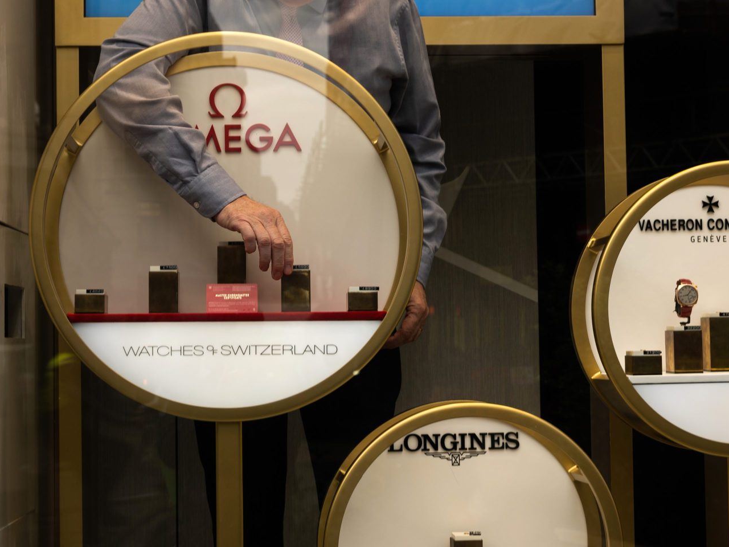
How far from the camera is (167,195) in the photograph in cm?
123

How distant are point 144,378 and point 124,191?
30cm

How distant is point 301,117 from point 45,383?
69 cm

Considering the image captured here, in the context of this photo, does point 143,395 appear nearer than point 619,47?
Yes

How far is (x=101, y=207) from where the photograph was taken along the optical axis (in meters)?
1.21

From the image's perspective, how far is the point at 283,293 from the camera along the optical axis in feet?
3.96

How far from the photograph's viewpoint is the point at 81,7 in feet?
4.64

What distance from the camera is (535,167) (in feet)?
4.99

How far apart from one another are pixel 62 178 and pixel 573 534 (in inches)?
40.5

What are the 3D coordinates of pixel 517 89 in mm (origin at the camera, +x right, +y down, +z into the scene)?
(301, -363, 1497)

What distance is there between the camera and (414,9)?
4.79 ft

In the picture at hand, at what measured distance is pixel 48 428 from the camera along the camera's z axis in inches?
55.3

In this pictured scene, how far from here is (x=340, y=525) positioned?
124 cm

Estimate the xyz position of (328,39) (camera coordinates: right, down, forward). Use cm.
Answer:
(-6, -42, 137)

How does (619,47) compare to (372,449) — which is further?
(619,47)

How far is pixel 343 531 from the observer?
125 centimetres

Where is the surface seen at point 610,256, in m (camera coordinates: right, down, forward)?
(0.43, -0.03, 1.32)

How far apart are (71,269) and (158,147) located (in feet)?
0.77

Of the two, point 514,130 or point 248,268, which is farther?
point 514,130

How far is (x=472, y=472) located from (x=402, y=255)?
389 millimetres

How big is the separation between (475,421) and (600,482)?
9.1 inches
